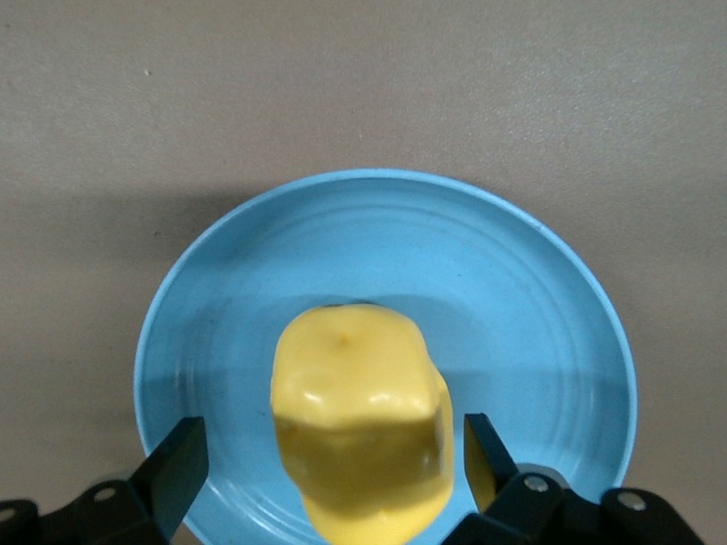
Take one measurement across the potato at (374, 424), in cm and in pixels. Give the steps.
Actual size ≈ 6.2 cm
Edge pixels: (275, 429), (452, 421)
Apparent size = √((452 − 275)² + (429 − 421)²) = 177 px
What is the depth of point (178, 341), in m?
0.183
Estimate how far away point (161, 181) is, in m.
0.180
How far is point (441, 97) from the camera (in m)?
0.164
